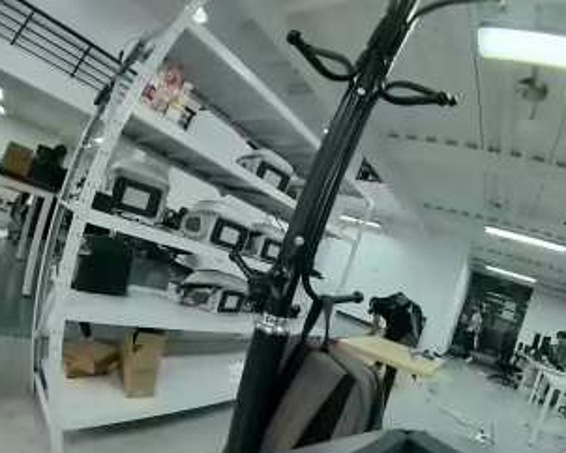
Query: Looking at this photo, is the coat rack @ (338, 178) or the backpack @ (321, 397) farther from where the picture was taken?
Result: The coat rack is more distant.
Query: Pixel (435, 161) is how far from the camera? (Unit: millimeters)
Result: Approximately 2902 mm.
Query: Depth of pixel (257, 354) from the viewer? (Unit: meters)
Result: It's about 0.362 m away.
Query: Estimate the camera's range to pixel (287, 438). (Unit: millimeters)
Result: That's 326 mm.
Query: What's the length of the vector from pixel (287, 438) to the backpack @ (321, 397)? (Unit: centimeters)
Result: Around 8.0 cm, point to point.
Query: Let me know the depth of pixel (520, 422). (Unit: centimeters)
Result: 199.7 cm.
